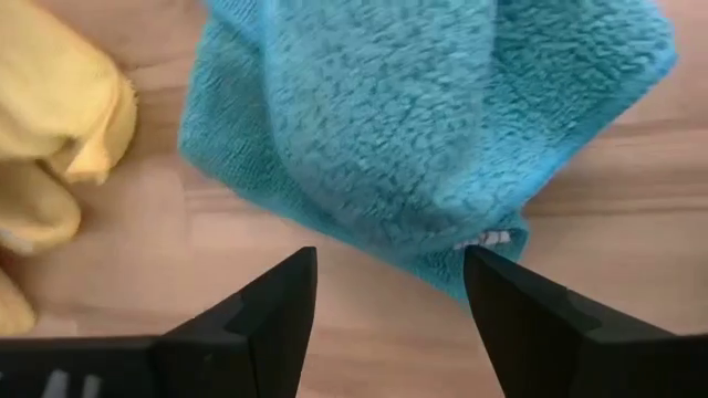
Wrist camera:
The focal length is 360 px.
Using the gripper's own axes, the move from the fingertips to the teal towel at <420, 123> is 0.01 m right, 0.04 m up and 0.01 m forward.
